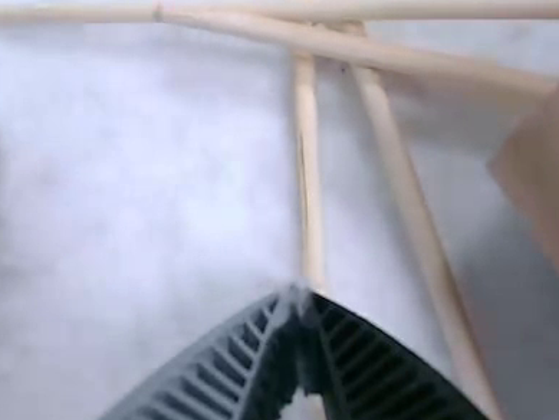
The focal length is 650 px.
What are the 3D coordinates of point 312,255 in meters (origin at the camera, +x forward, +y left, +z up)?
(0.140, -0.007, -0.010)

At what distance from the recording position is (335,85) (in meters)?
0.141

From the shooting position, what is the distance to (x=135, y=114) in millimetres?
149

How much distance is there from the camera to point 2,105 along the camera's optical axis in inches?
6.12

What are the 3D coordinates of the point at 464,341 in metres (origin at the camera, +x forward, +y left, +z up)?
(0.130, -0.037, -0.026)

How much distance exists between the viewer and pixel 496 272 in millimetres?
135

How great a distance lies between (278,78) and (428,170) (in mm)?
39

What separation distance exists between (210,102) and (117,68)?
0.023 meters

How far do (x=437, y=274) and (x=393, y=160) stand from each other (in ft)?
0.081

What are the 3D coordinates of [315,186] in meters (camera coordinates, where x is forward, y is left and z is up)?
(0.140, -0.008, 0.005)

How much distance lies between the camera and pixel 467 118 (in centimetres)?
13.6

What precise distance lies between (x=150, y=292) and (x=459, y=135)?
0.076m

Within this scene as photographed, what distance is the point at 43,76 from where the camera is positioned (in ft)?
0.504

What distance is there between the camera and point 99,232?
0.150m

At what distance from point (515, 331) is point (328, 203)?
0.154 ft

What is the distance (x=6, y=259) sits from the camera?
0.154 meters

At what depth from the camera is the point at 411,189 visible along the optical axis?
13.2cm
